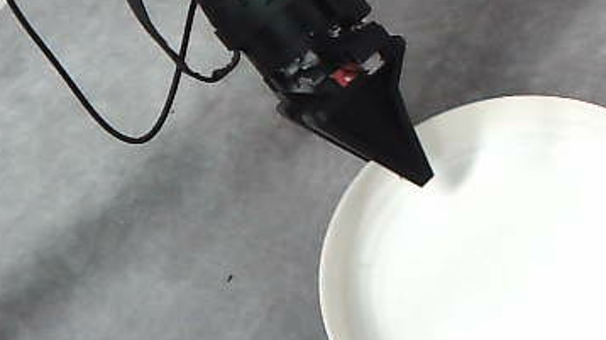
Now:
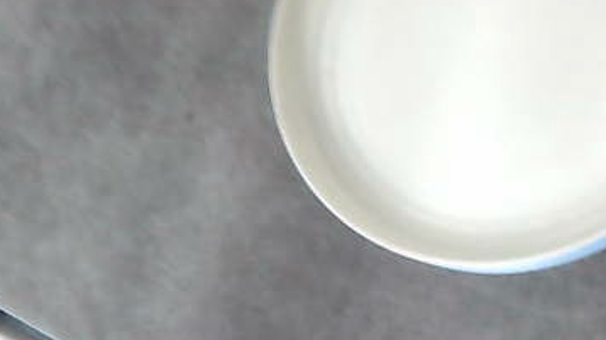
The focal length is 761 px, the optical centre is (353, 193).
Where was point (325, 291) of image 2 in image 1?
out of view
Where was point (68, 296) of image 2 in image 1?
out of view
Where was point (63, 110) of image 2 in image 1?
[111, 245]
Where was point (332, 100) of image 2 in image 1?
[368, 293]
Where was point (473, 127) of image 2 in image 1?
out of view
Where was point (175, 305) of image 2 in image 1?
out of view
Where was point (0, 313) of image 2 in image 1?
out of view
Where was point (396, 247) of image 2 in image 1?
out of view
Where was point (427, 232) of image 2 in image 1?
out of view
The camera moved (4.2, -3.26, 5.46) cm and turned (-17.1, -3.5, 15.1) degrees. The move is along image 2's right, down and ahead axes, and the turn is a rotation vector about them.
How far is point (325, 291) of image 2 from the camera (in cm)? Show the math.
Match in image 1: out of view, so can't triangulate
Estimated depth ≈ 37.1 cm
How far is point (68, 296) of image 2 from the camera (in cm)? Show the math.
Match in image 1: out of view, so can't triangulate
Estimated depth ≈ 46.7 cm
